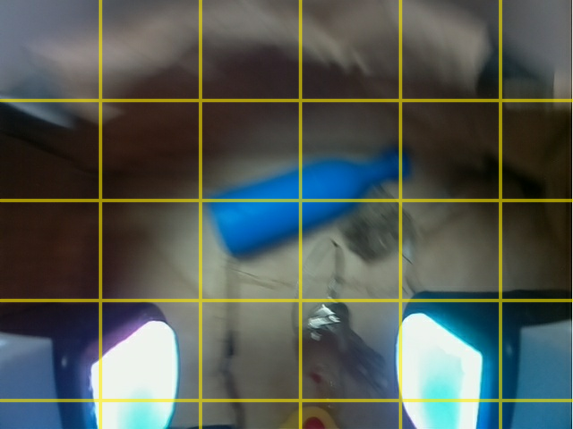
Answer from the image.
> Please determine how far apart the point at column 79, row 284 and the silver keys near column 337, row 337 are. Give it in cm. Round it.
15 cm
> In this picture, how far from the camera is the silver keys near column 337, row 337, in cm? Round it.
16 cm
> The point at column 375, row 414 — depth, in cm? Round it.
15 cm
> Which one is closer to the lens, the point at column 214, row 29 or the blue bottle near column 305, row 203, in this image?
The point at column 214, row 29
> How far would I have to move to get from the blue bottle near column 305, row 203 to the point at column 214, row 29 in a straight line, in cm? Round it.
8 cm
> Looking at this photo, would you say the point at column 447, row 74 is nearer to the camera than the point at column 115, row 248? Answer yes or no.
Yes
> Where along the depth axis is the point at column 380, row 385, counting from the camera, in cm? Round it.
15 cm
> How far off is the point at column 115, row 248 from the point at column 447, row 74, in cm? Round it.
18 cm
